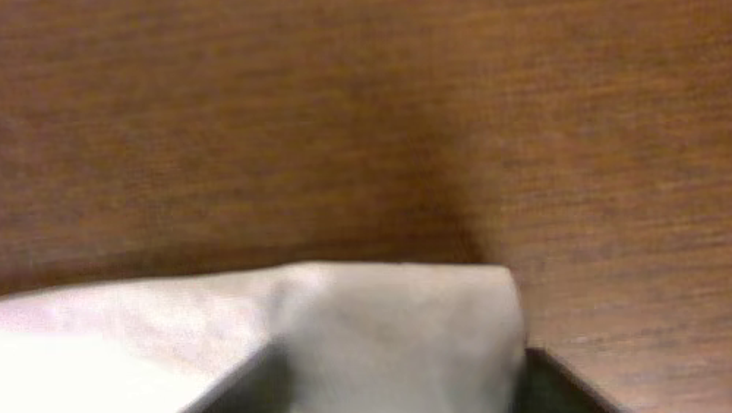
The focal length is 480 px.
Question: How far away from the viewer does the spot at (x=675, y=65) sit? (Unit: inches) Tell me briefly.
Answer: The depth is 3.7 inches.

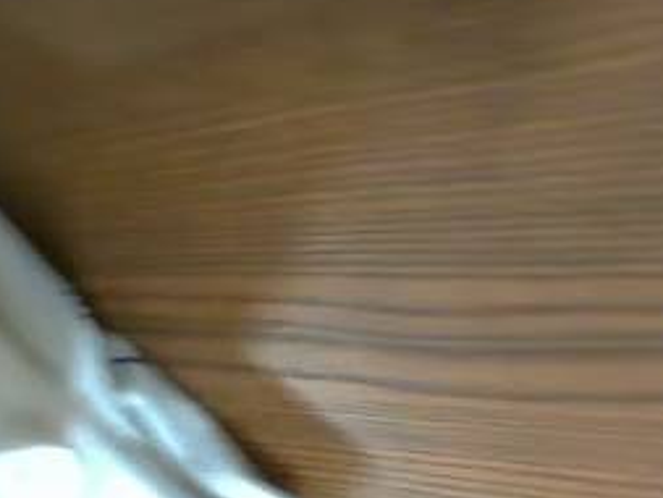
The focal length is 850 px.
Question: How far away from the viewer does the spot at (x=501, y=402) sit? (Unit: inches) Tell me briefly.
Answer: The depth is 7.6 inches.

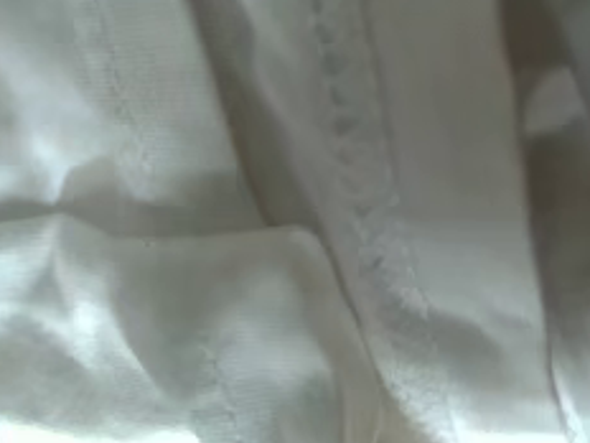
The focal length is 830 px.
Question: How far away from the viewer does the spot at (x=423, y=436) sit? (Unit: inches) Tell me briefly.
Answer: The depth is 3.9 inches.

